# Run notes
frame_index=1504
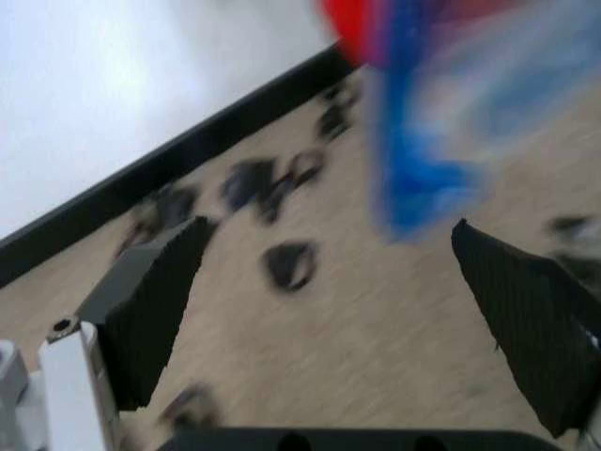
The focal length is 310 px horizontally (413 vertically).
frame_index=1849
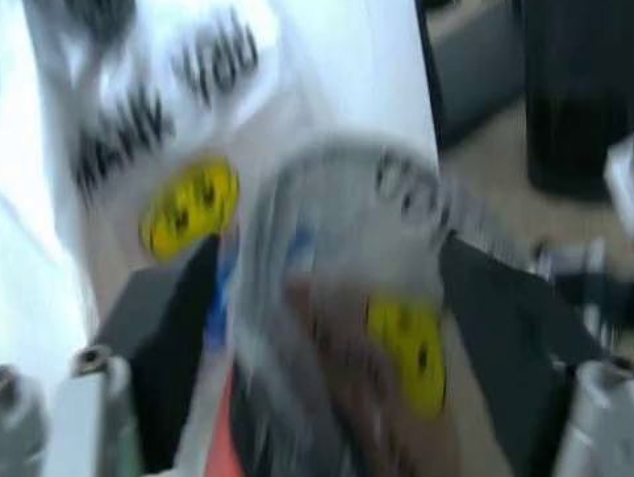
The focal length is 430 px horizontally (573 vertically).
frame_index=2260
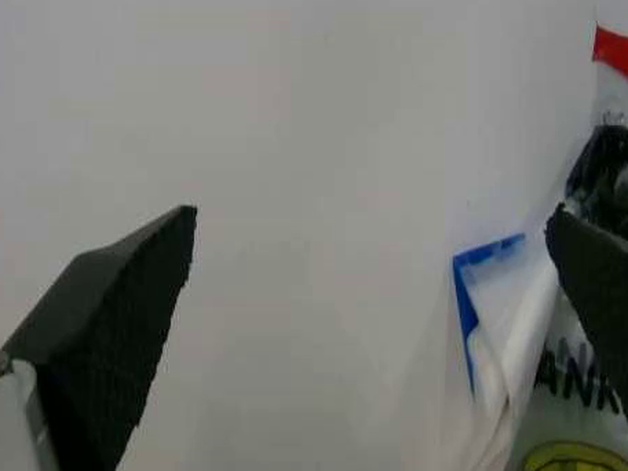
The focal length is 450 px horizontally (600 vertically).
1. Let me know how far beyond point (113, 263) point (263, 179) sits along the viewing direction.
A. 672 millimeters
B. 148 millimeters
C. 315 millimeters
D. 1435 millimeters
C. 315 millimeters
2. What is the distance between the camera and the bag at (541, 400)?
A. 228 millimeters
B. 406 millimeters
B. 406 millimeters
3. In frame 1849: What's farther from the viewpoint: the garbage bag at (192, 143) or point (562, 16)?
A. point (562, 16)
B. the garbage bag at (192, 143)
A. point (562, 16)
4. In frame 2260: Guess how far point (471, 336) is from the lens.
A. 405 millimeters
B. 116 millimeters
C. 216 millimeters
A. 405 millimeters
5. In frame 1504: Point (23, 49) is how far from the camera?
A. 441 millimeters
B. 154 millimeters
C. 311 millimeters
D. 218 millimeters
C. 311 millimeters
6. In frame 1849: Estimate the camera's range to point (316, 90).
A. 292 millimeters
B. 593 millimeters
B. 593 millimeters
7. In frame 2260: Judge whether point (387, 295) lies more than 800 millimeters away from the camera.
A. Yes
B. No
B. No
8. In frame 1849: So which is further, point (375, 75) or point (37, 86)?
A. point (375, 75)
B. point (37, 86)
A. point (375, 75)
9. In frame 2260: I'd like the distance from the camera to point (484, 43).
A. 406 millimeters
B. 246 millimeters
A. 406 millimeters
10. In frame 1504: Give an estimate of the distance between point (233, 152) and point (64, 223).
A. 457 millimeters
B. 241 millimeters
B. 241 millimeters
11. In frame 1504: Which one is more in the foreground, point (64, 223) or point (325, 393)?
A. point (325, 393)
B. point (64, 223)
A. point (325, 393)
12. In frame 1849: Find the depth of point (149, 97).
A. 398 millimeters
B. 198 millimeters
A. 398 millimeters
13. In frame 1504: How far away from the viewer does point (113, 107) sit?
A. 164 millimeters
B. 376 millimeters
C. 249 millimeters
B. 376 millimeters
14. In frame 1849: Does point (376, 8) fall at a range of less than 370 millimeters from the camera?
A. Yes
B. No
B. No
